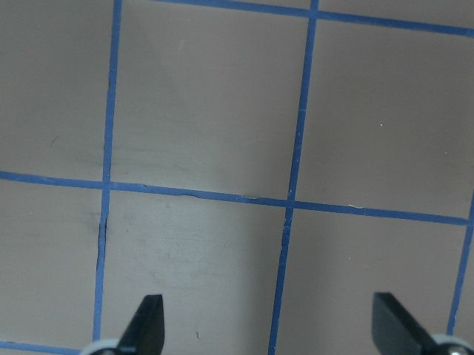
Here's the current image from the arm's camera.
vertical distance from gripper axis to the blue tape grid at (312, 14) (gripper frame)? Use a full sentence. In the tool frame, the blue tape grid at (312, 14)'s up/down displacement from the approach line is 9.1 inches up.
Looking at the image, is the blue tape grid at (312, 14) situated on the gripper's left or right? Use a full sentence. Aligning the TCP with the blue tape grid at (312, 14) requires a shift to the right.
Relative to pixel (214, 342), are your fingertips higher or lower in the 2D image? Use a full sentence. The fingertips are higher in the 2D image.
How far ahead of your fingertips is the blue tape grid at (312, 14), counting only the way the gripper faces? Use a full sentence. Only counting the approach direction, the blue tape grid at (312, 14) is forward of the fingertip plane by 11.2 inches.
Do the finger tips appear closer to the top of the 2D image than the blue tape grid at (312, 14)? No.
